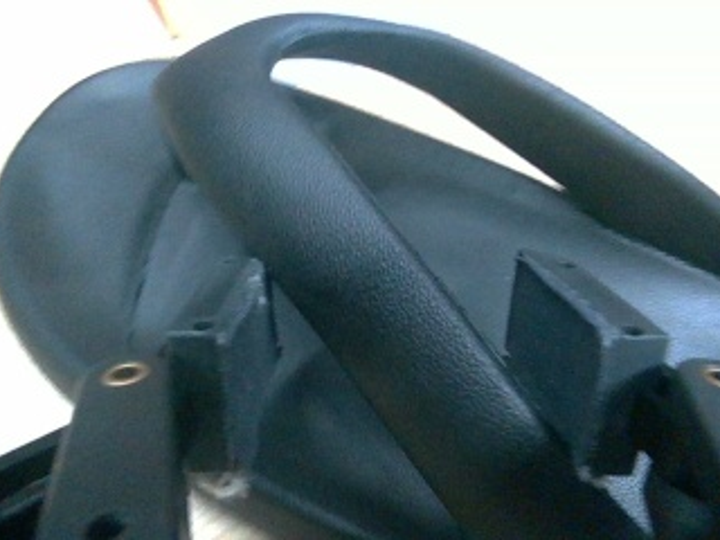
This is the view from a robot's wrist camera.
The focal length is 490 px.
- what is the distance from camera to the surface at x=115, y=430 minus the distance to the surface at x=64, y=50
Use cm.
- Approximately -14.4 cm.
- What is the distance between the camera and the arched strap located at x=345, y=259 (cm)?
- Its depth is about 8.6 cm.
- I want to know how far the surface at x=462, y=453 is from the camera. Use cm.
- 7.8 cm from the camera.
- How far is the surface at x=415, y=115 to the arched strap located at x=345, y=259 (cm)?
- Straight line: 14.3 cm.
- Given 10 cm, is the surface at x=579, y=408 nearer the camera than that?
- yes
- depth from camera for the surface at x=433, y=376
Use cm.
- I'd say 8.0 cm.
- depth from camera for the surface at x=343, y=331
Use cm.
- Estimated at 8.6 cm.
